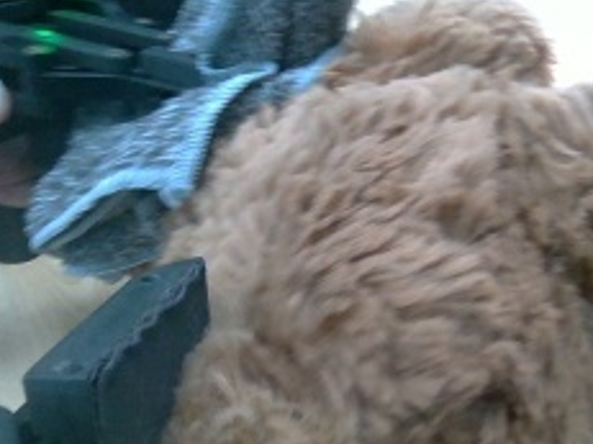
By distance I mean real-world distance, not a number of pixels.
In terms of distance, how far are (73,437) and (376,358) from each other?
0.041m

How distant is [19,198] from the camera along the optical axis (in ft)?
0.740

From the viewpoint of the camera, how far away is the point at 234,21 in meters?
0.184

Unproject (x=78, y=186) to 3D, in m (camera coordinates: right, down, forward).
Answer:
(-0.063, -0.010, 0.177)

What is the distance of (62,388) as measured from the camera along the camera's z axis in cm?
6.4

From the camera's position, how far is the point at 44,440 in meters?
0.066

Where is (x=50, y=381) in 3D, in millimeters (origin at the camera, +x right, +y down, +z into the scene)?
(-26, 17, 64)

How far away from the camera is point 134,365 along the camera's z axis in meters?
0.072

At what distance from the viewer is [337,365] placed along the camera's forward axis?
8.3 centimetres

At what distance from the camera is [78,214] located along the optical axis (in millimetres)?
175

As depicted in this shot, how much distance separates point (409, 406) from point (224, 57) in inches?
5.54

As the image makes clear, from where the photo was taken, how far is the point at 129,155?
17.2 cm
